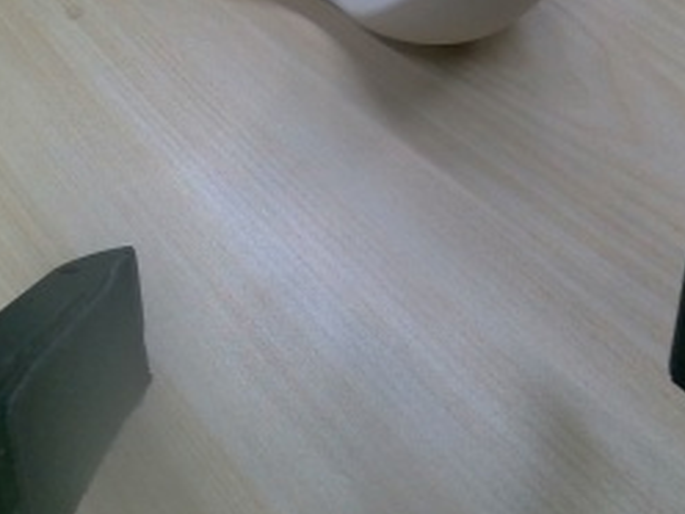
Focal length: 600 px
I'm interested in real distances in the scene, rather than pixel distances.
(1) Q: distance between the point at x=448, y=17 and the point at x=277, y=37? Roughly is fine. Don't use digits.
Solution: Fifty-four millimetres.
(2) How far away from the viewer does the point at x=37, y=266 sit? Roughly is fine. Don't use digits.
Solution: One hundred forty-seven millimetres.
(3) How much distance lies between the point at x=37, y=266 and the point at x=658, y=454, point to point? Roughly is fine. Don't use digits.
Solution: One hundred forty-six millimetres.
